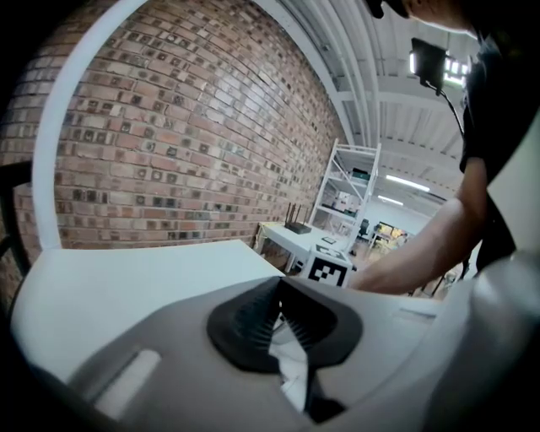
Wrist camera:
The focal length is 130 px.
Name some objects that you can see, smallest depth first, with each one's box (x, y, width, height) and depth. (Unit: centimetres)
white marker cube: [300, 245, 53, 43]; 16.8 cm
black wireless router: [284, 202, 27, 33]; 110.1 cm
white metal shelf: [310, 139, 71, 112]; 169.2 cm
black office chair: [358, 219, 12, 20]; 417.1 cm

